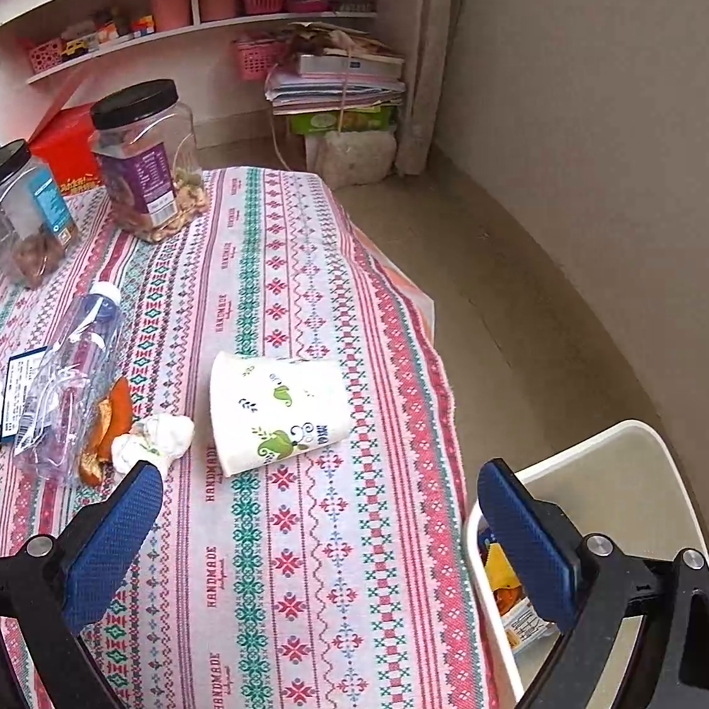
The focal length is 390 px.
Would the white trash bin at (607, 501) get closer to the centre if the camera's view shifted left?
No
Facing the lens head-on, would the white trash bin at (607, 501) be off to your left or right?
Left
